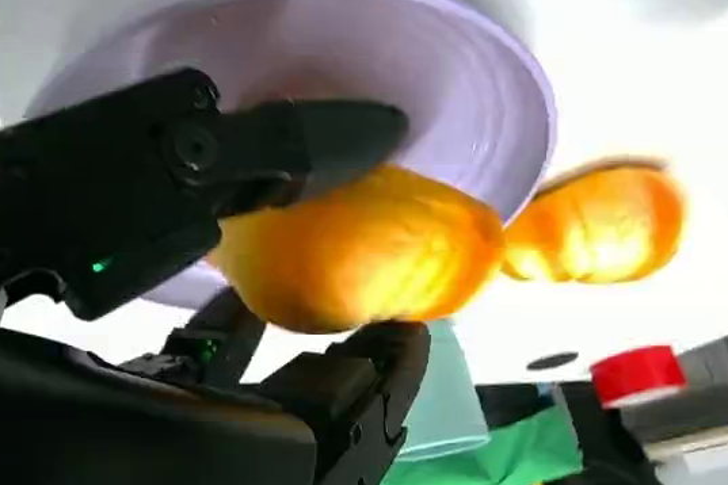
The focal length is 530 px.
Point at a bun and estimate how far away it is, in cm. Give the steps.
Position in the image: (597, 222)
Edge pixels: (593, 165), (593, 283)
Span in pixels = 283 − 165 = 118 px
True span ≈ 6.1 cm
Distance from the camera = focal length × true span ÷ span in pixels = 530 × 6.1 ÷ 118 = 27.4 cm
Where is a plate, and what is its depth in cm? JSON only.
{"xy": [420, 60], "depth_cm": 17.5}
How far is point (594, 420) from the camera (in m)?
1.24
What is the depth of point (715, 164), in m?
0.27
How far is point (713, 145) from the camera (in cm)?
25.7
